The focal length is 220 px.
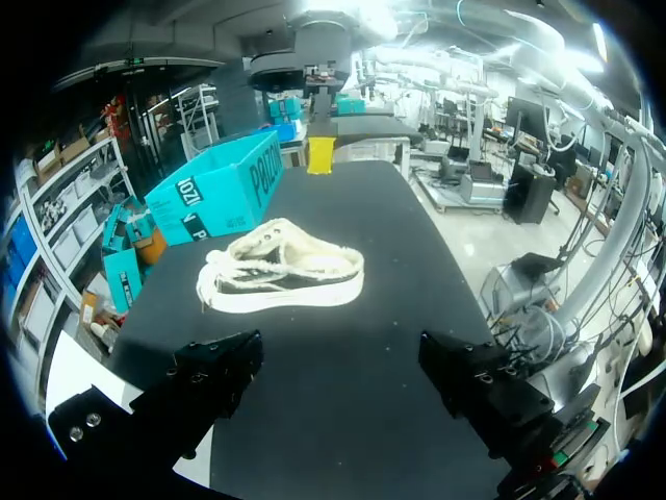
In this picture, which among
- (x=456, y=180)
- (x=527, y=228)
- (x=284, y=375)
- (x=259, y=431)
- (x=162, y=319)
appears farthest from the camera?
(x=456, y=180)

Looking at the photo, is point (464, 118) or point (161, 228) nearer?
point (161, 228)

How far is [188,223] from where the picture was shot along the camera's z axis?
1.400 ft

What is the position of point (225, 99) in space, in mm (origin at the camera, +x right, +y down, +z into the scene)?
(-925, -1273, 1258)

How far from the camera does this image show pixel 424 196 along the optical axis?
2020 mm

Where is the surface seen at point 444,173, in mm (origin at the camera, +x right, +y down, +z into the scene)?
(1120, -890, 2037)

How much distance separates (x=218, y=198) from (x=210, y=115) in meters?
3.758

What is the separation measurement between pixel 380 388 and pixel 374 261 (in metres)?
0.204

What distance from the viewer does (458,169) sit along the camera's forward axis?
1927 mm

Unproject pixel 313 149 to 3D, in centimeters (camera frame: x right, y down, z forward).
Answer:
(-2.3, -9.3, 17.5)

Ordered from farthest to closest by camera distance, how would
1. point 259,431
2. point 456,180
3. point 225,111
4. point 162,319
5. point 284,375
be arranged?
1. point 456,180
2. point 225,111
3. point 162,319
4. point 284,375
5. point 259,431

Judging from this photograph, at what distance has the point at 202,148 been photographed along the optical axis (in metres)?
2.995

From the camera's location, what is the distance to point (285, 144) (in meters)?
1.282

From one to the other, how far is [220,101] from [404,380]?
80.65 inches

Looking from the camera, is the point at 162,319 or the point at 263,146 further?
the point at 263,146

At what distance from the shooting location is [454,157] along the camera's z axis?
1.966 meters

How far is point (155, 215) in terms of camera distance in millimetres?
394

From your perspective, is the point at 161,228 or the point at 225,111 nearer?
the point at 161,228

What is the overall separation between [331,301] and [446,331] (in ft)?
0.539

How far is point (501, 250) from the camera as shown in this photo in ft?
4.503

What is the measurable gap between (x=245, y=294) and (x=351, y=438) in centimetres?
23.2

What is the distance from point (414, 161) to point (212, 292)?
9.855ft

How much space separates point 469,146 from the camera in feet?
5.506
